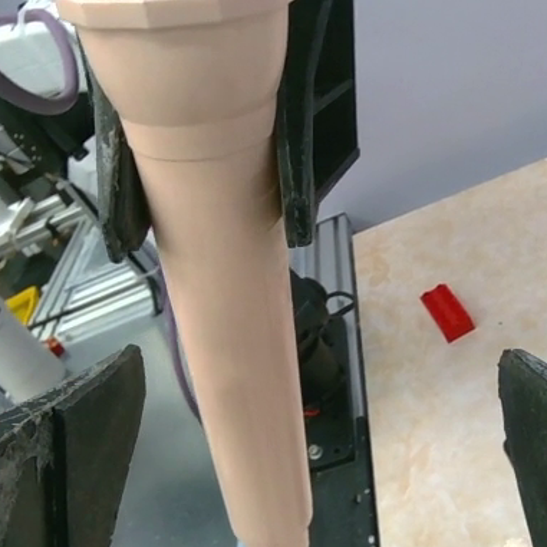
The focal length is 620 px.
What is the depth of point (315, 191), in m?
0.159
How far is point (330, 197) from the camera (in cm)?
87.1
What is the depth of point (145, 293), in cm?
96.1
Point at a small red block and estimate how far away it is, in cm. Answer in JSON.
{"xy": [441, 302], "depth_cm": 63.6}
